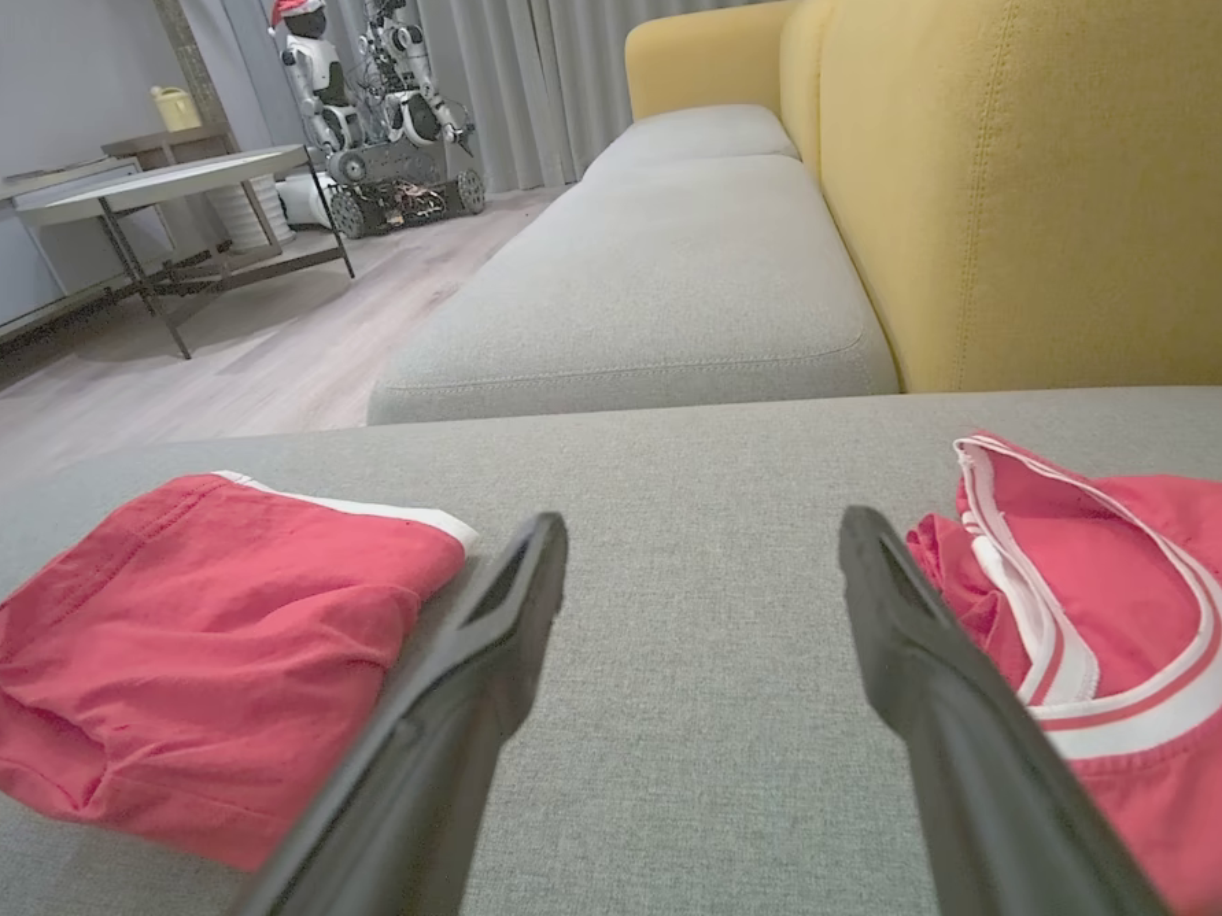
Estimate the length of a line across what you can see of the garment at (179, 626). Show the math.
Physical size ≈ 15.9 cm
Edges: (56, 817), (269, 488)
Size in pixels = √((269 − 56)² + (817 − 488)²) = 392 px
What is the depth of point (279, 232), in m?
3.085
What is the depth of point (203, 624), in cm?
26.3
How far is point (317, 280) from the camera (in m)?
2.516
